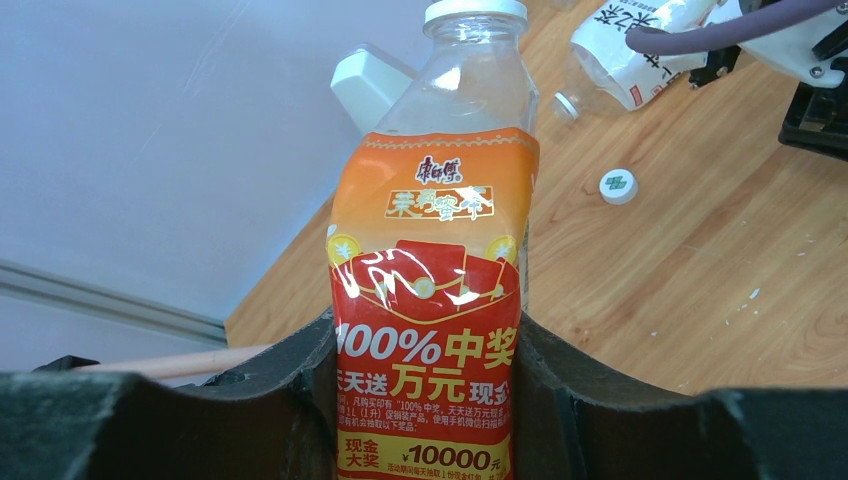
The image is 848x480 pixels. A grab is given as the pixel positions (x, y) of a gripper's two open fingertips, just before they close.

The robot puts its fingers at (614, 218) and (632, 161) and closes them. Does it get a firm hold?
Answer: Yes

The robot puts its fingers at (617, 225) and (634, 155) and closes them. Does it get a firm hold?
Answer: Yes

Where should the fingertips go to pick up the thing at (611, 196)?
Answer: [[592, 204], [647, 173]]

